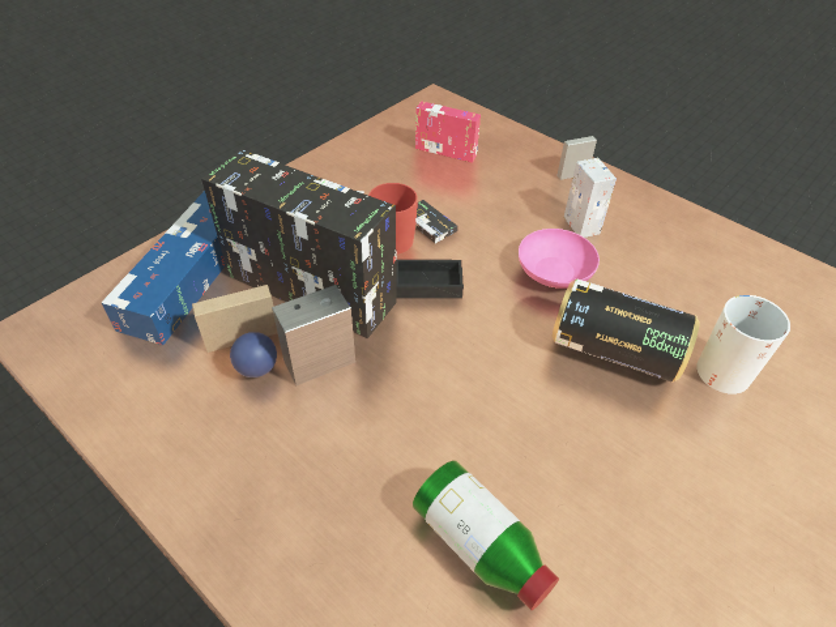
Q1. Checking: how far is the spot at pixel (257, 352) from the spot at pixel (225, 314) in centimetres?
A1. 5.3

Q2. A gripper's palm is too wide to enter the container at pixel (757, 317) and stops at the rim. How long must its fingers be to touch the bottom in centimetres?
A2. 7.7

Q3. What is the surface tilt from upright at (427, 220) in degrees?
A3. 89

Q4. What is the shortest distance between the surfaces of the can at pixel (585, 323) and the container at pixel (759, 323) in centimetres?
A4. 1.5

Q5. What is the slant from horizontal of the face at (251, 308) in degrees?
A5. 89

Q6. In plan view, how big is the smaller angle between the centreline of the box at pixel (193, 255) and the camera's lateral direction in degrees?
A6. 72

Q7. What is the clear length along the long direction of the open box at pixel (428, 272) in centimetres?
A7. 6.5

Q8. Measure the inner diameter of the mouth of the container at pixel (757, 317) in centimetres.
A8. 5.2

